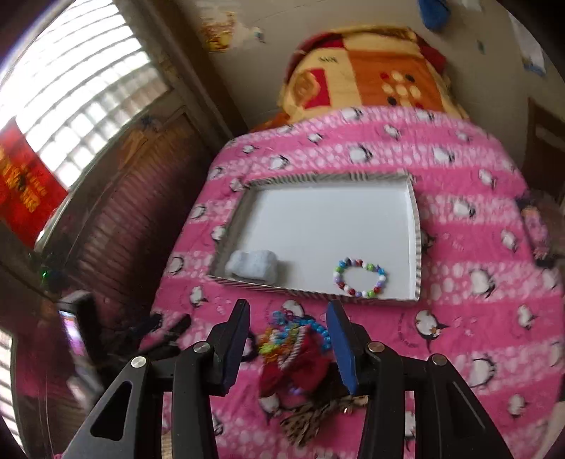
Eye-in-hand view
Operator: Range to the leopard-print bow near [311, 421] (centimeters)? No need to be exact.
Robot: 20
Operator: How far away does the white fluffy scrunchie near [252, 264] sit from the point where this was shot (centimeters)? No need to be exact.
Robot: 33
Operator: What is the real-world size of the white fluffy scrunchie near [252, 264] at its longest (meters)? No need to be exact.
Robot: 0.08
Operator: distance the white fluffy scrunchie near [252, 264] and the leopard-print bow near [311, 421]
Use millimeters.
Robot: 237
